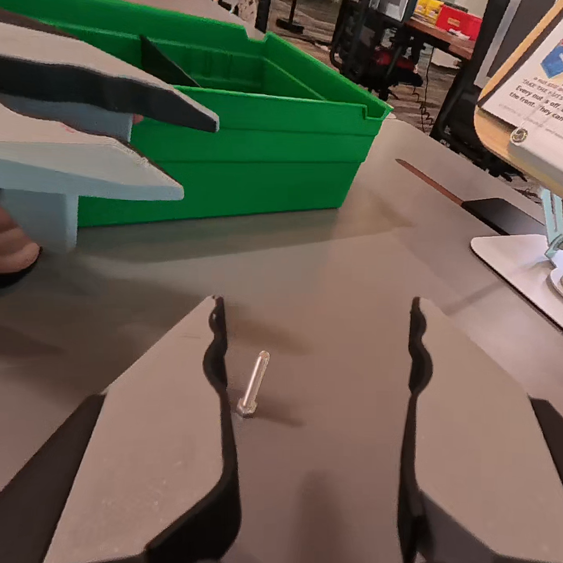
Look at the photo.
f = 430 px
Let me check the distance from pixel (31, 14) to pixel (352, 133). I need it in cm. Roughly is fine.
Answer:
28
which one closer to camera, pixel (31, 14) or pixel (250, 142)?
Answer:
pixel (250, 142)
Guess how far pixel (352, 133) is from the lens. I need it in cm. Roughly is fine.
Answer:
38
